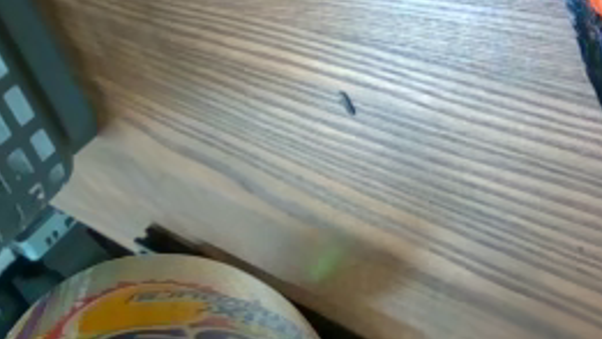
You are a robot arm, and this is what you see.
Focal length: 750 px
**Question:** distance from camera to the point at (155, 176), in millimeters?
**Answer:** about 544 millimeters

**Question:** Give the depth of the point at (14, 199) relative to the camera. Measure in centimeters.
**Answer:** about 49.2 centimeters

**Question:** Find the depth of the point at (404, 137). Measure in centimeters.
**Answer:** about 35.2 centimeters

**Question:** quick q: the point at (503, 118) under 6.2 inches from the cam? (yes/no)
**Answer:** no

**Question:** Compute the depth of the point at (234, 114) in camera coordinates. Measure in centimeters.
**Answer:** about 42.7 centimeters

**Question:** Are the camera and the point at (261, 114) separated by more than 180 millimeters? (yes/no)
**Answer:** yes

